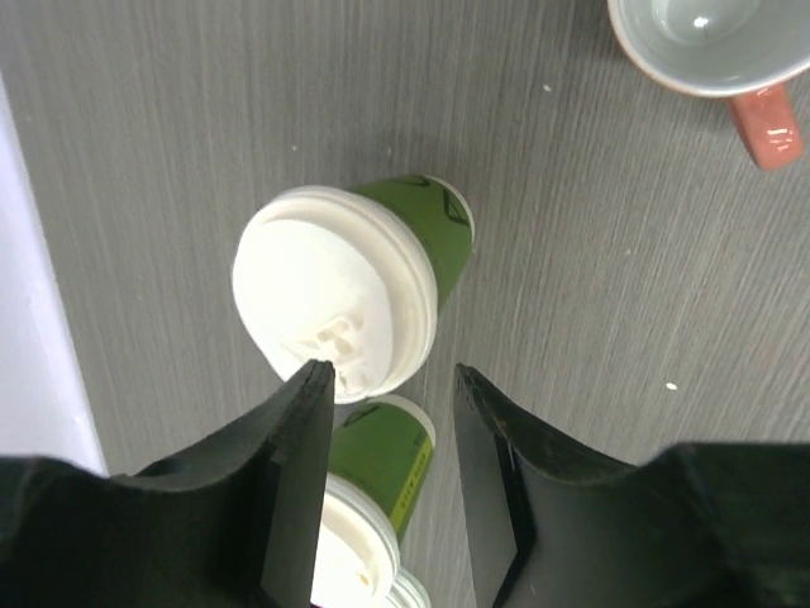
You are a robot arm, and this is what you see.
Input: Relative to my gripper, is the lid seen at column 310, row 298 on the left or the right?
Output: To grasp the lid seen at column 310, row 298, the jaws have to slide left.
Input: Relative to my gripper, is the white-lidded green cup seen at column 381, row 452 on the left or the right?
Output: To grasp the white-lidded green cup seen at column 381, row 452, the jaws have to slide left.
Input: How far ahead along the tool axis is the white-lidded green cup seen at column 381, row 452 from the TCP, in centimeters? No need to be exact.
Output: Depth-wise, along the approach, the white-lidded green cup seen at column 381, row 452 lies in front of the fingers by 4 cm.
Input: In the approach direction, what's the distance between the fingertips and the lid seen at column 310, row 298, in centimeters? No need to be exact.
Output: The axial distance from the jaws to the lid seen at column 310, row 298 is 5 cm.
